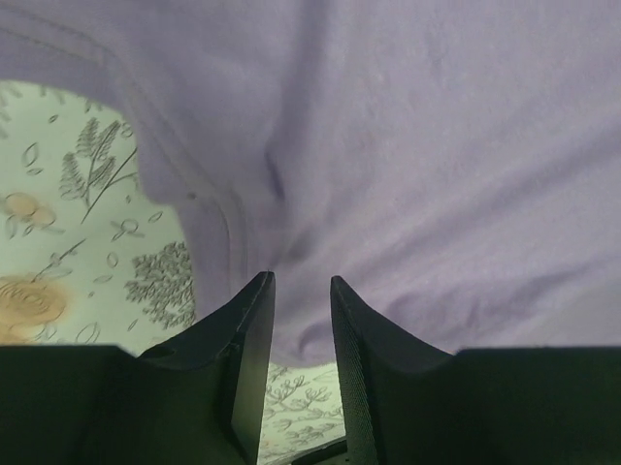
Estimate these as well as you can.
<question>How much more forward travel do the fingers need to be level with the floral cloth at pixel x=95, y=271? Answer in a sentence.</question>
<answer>In the pointing direction, the distance still to close between the jaws and the floral cloth at pixel x=95, y=271 is 0.8 cm.</answer>
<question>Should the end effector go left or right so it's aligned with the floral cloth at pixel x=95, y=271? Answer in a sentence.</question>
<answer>With respect to the fingers, the floral cloth at pixel x=95, y=271 is located on the left.</answer>
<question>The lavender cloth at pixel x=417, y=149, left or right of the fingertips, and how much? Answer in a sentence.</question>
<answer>The TCP must translate sideways to align with the lavender cloth at pixel x=417, y=149, by 4.6 cm to the right.</answer>
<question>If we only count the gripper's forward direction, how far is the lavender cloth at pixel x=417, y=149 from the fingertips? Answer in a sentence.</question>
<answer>The along-axis distance from the fingertips to the lavender cloth at pixel x=417, y=149 works out to 3.9 cm.</answer>
